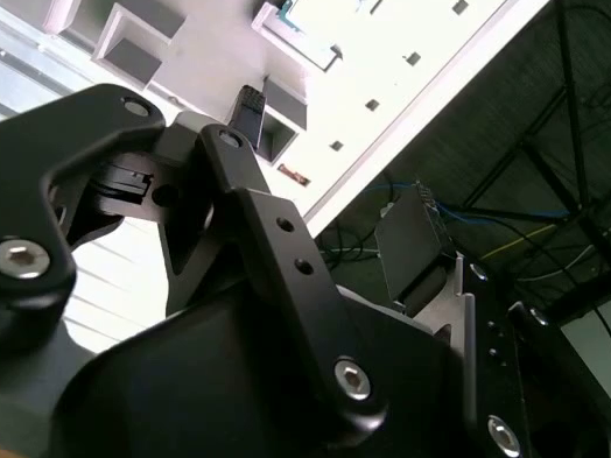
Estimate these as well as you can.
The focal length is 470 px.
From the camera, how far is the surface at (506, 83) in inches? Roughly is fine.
around 46 inches
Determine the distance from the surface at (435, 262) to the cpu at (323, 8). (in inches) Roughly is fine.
around 8 inches
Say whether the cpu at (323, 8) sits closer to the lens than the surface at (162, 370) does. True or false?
false
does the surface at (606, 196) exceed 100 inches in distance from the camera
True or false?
false
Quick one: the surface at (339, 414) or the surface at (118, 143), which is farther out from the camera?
the surface at (118, 143)
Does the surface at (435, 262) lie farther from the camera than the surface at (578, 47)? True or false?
false
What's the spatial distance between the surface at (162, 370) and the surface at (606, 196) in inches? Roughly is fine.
around 63 inches
